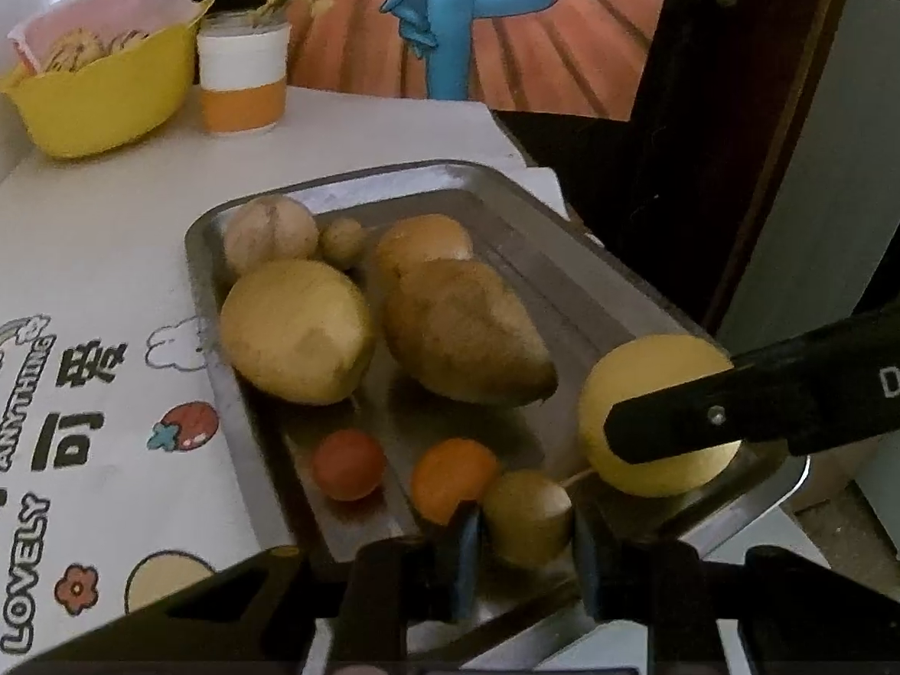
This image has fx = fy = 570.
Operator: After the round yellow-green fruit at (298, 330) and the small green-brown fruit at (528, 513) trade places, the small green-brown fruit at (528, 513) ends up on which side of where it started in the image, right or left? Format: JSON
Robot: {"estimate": "left"}
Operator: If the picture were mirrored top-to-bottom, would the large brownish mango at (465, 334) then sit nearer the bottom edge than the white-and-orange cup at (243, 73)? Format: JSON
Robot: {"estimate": "no"}
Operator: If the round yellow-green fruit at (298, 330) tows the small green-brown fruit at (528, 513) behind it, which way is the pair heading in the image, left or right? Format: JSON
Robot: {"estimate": "left"}
